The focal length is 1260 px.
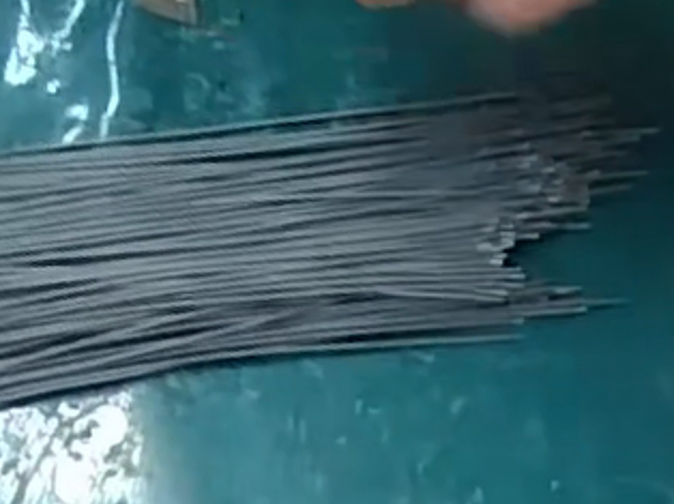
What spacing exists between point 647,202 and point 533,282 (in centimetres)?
3.8

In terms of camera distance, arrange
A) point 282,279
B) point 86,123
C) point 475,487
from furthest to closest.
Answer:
point 86,123 → point 282,279 → point 475,487

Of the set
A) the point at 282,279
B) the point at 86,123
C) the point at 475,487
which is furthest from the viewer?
the point at 86,123

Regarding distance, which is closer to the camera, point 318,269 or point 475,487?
point 475,487

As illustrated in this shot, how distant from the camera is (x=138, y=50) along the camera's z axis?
355 millimetres

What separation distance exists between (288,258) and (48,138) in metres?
0.08

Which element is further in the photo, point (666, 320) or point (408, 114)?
point (408, 114)

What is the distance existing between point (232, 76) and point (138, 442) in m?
0.11

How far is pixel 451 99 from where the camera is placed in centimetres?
33.2

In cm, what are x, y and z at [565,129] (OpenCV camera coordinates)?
(5.9, -3.2, 32.5)

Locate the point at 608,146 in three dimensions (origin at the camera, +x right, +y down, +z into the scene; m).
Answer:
(0.070, -0.027, 0.322)

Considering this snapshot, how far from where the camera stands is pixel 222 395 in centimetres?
29.4

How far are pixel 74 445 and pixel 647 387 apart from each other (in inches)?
5.20

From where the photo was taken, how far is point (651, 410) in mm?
285

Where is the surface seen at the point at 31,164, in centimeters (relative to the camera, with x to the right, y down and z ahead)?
(-8.0, -2.3, 33.3)

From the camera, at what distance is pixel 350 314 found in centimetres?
29.8

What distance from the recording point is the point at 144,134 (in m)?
0.34

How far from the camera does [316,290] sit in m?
0.30

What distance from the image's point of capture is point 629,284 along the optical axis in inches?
11.79

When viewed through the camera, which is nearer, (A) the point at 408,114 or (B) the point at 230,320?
(B) the point at 230,320

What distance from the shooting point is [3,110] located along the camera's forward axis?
1.134 feet

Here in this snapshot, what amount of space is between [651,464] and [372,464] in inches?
2.45
